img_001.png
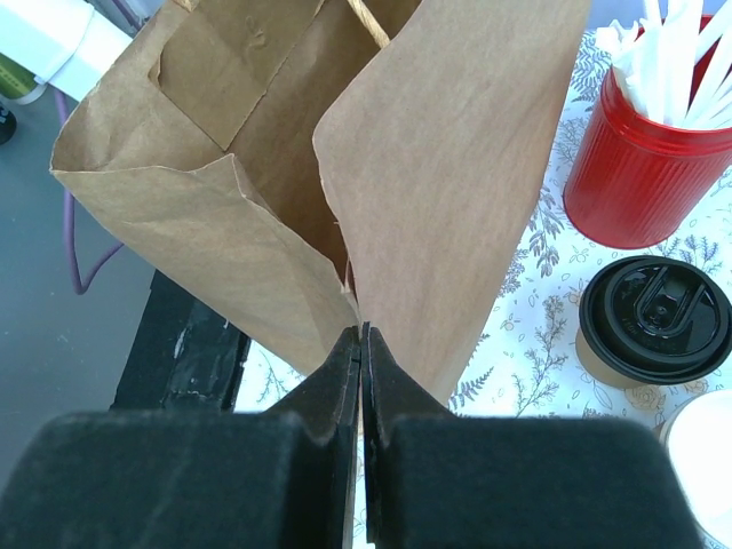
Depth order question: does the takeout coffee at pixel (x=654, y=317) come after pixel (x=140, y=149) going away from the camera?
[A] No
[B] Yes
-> [B] Yes
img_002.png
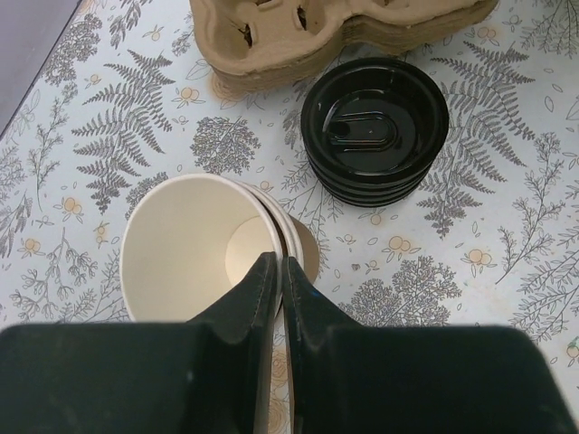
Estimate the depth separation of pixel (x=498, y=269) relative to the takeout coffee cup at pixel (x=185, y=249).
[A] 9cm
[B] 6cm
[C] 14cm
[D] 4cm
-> [B] 6cm
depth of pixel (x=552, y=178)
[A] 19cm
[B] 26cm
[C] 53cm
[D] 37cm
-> [B] 26cm
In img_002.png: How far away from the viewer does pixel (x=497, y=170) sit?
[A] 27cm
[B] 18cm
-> [A] 27cm
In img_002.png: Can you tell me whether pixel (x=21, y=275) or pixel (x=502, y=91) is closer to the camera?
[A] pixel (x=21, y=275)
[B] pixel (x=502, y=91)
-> [B] pixel (x=502, y=91)
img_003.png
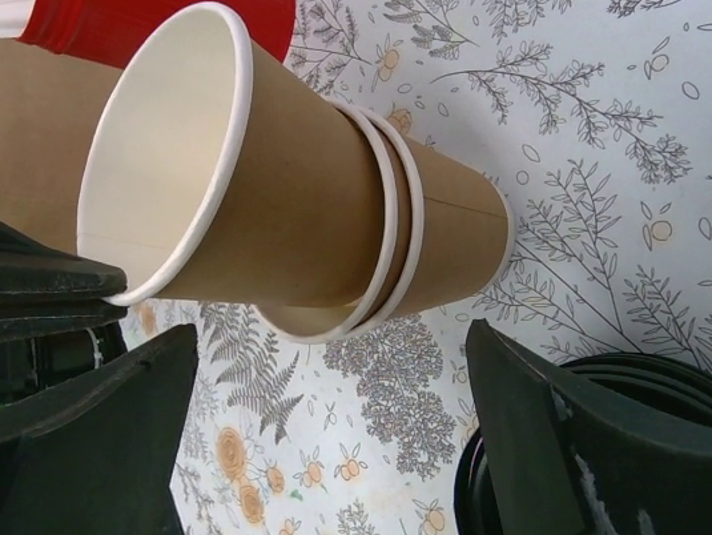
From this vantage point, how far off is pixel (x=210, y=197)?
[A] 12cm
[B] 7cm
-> [A] 12cm
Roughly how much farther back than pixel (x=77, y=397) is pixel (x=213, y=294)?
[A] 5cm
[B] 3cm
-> [A] 5cm
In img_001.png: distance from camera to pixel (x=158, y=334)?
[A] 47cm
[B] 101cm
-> [A] 47cm
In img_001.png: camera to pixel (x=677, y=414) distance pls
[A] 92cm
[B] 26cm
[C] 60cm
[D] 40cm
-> [B] 26cm
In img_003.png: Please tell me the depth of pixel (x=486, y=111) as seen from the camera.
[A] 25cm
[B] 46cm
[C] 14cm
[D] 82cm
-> [A] 25cm
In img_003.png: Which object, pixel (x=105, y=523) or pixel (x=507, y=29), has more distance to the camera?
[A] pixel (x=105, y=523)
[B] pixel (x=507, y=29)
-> [B] pixel (x=507, y=29)
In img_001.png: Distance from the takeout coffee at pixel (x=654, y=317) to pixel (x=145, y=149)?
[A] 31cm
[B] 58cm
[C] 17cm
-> [A] 31cm
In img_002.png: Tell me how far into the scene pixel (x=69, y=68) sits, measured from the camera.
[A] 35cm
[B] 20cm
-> [A] 35cm
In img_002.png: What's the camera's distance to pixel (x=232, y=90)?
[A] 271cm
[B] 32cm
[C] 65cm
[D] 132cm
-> [B] 32cm
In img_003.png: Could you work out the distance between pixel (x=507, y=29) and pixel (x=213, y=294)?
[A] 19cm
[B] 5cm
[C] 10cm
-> [A] 19cm
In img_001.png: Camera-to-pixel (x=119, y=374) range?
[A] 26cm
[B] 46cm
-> [B] 46cm
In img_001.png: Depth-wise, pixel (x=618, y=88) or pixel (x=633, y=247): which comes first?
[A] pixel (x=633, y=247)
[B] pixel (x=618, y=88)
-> [B] pixel (x=618, y=88)
